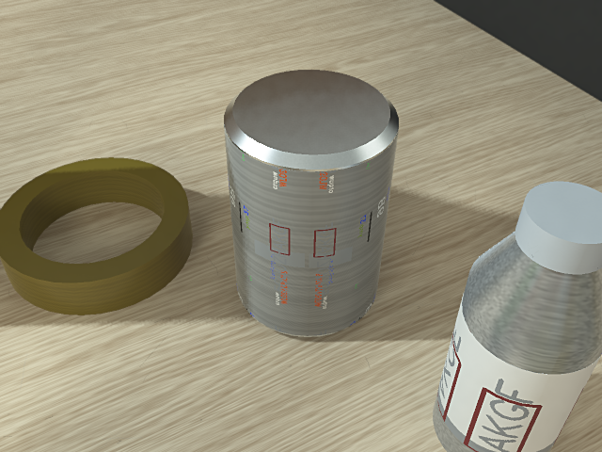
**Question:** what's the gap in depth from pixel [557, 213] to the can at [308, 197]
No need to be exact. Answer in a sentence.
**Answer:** The depth gap between pixel [557, 213] and the farther can at [308, 197] is 0.05 metres.

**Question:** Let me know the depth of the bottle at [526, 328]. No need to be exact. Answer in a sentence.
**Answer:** The camera depth at the bottle at [526, 328] is 0.21 metres.

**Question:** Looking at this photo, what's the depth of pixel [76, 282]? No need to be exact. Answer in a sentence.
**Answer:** The z-distance from the camera to pixel [76, 282] is 0.31 metres.

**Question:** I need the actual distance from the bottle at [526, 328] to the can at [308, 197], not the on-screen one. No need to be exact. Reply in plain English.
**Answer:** Straight-line distance, the bottle at [526, 328] to the can at [308, 197]: 0.09 metres.

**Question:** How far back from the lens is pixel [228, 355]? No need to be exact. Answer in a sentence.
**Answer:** The distance between the camera and pixel [228, 355] comes out to 0.31 metres.

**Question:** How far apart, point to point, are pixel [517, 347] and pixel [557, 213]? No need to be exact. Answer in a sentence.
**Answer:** A straight line from pixel [517, 347] to pixel [557, 213] would be 0.05 metres long.

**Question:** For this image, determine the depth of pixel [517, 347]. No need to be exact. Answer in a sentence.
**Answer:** Pixel [517, 347] is at a depth of 0.22 metres.

